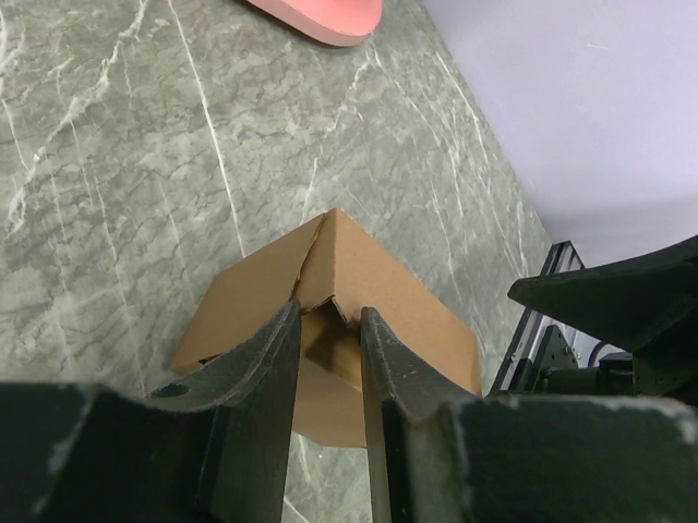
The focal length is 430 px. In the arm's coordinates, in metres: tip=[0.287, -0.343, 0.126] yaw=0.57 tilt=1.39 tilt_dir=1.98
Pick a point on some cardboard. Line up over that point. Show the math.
Cardboard: pixel (325, 264)
Where the gripper would land: (330, 314)
Gap right in the image ~ -0.001 m
Gap up in the image ~ 0.020 m
Image right, in the arm's axes = (cos(yaw), sin(yaw)) = (cos(0.57), sin(0.57)) = (0.842, 0.540)
Image up, in the arm's axes = (-sin(yaw), cos(yaw)) = (-0.540, 0.842)
Move = gap right * image right + gap up * image up = -0.001 * (0.842, 0.540) + 0.020 * (-0.540, 0.842) = (-0.012, 0.016) m
Goal = tip + move = (0.287, -0.343) + (-0.012, 0.016) = (0.275, -0.327) m
Distance to move = sqrt((-0.012)**2 + 0.016**2) = 0.02000 m
Lined up before the move (within 0.02 m)? 0.02000 >= 0.02, so no
